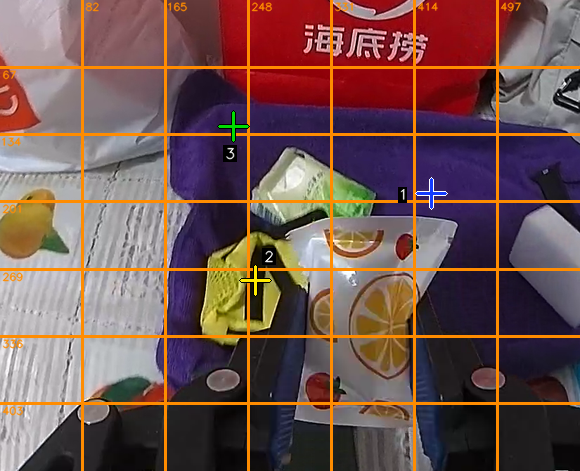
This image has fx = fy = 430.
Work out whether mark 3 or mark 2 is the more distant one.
Comparing how far mark 3 and mark 2 are from the camera, the farther is mark 3.
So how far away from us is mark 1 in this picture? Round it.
Mark 1 appears at a camera distance of 0.34 m.
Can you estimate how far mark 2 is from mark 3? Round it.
A straight line from mark 3 to mark 2 would be 0.13 m long.
